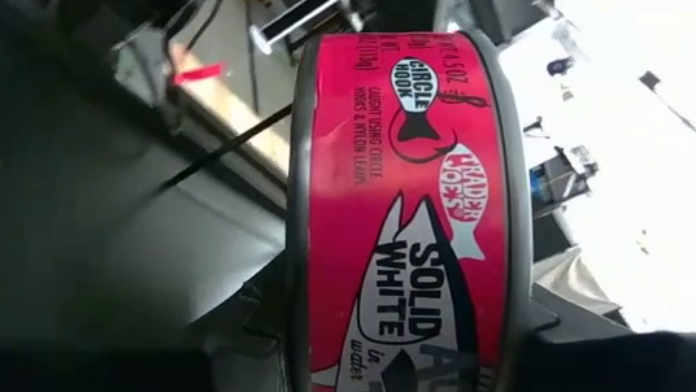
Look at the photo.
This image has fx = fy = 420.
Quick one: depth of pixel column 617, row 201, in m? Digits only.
4.22
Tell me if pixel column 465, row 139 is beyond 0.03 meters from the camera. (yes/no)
Yes
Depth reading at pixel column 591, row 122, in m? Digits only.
4.10
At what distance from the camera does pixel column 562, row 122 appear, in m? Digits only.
4.32
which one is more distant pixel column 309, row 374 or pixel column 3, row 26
pixel column 3, row 26
